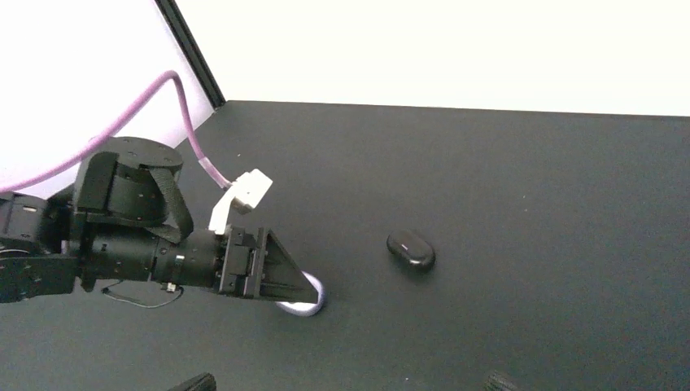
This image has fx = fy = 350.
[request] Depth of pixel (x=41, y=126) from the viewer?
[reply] 61.6 cm from the camera.
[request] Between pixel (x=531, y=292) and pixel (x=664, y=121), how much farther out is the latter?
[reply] Roughly 13.0 cm.
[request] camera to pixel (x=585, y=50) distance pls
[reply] Its depth is about 49.5 cm.
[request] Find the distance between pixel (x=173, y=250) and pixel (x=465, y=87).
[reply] About 53.0 cm apart.
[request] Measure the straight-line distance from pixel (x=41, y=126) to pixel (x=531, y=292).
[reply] Roughly 80.3 cm in a straight line.
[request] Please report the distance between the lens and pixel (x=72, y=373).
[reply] Depth: 42.5 cm.
